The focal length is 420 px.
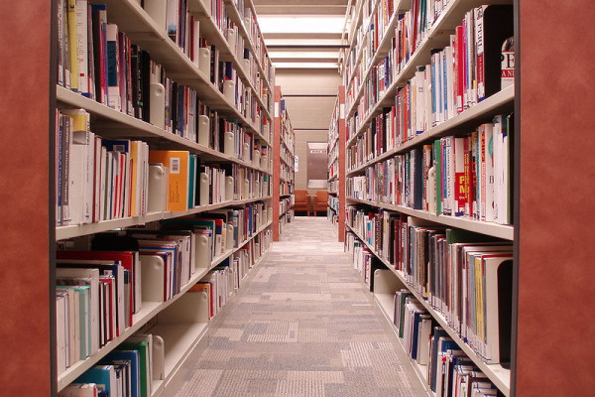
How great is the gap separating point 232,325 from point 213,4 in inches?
78.2

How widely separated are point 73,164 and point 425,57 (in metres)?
1.57

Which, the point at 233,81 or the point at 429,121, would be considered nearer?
the point at 429,121

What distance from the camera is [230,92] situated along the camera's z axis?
3006 millimetres

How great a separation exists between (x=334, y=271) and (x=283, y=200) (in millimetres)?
4228

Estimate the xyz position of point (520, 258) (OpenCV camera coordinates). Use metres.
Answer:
(0.48, 0.13, 0.91)

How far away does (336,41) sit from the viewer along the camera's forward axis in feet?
35.7

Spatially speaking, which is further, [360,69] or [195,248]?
[360,69]

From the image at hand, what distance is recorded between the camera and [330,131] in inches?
373

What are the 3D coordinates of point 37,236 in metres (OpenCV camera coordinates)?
(-0.56, 0.08, 0.91)

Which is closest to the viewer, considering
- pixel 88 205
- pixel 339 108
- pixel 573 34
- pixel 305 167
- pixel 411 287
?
pixel 573 34

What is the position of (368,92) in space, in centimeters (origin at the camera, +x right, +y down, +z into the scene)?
(60, -89, 356)

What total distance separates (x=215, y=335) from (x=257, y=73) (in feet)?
9.42

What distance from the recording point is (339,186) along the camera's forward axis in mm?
6469

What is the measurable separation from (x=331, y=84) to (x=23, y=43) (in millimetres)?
12321

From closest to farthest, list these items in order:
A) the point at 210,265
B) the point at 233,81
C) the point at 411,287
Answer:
the point at 411,287
the point at 210,265
the point at 233,81

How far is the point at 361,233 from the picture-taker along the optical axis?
13.2 feet

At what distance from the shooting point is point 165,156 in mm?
1861

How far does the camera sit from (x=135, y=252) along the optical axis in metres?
1.50

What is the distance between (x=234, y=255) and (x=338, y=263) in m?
1.87

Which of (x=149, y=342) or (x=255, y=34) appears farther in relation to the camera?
(x=255, y=34)

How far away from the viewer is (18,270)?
916mm

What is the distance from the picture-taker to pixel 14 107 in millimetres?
907
